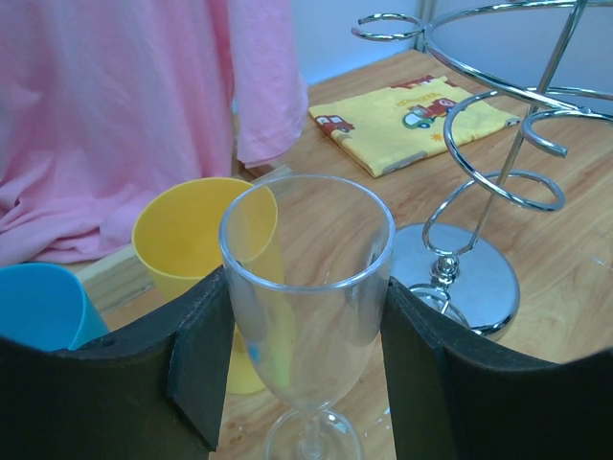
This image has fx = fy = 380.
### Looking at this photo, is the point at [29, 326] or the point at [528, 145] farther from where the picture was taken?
the point at [528, 145]

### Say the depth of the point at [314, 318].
10.4 centimeters

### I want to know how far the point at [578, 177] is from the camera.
50.1 centimeters

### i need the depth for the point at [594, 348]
33.4 centimeters

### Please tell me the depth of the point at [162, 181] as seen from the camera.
42.1 centimeters

